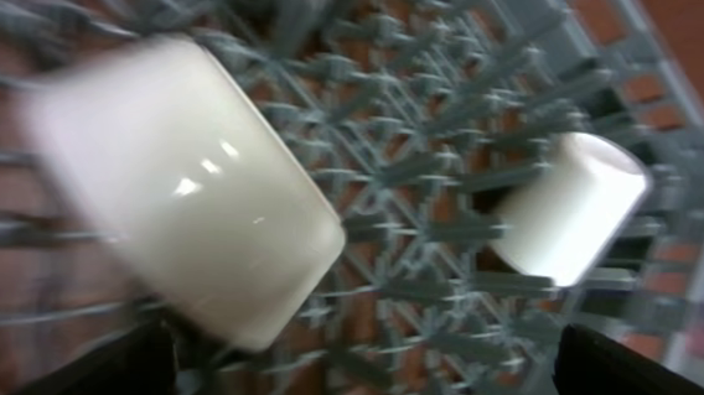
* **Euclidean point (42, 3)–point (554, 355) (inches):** 16.1
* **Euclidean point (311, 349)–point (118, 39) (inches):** 8.4
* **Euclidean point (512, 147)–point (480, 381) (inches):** 7.0
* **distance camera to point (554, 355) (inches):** 12.4
